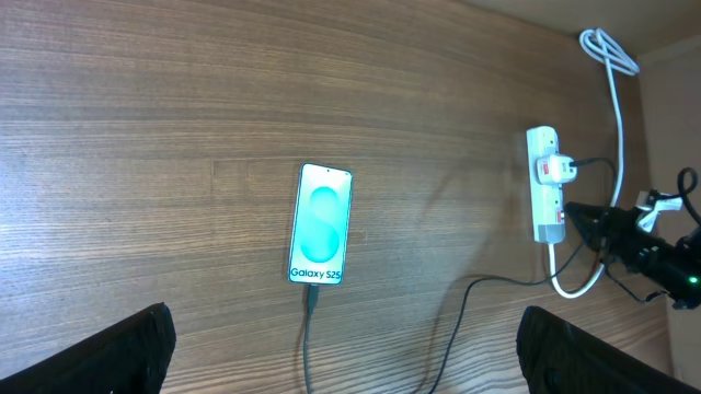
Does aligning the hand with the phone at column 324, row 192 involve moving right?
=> no
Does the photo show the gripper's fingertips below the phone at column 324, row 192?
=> Yes.
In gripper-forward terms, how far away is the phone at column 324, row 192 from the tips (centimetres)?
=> Around 33.4 cm to go.
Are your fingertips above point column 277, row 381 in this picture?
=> Yes.
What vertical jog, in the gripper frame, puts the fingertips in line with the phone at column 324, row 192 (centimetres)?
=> Move the gripper 11.8 cm down.
